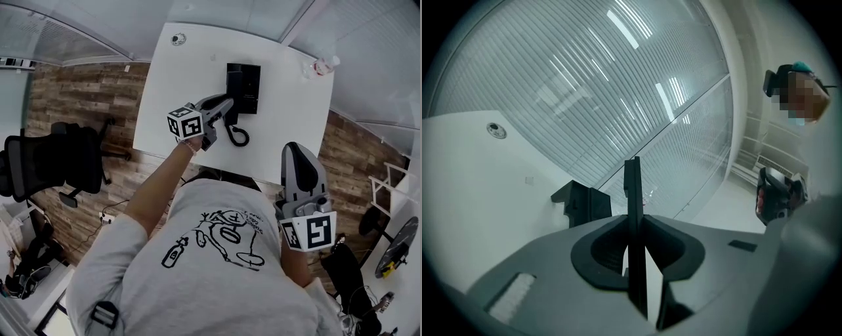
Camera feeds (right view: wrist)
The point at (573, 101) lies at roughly 0.283 metres from the camera.
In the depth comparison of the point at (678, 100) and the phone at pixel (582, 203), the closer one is the phone at pixel (582, 203).
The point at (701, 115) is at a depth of 0.624 metres.
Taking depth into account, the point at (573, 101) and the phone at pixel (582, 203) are 0.345 metres apart.
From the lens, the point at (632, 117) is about 0.416 metres away.
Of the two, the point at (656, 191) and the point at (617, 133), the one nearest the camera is the point at (617, 133).
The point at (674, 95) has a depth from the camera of 0.455 metres.
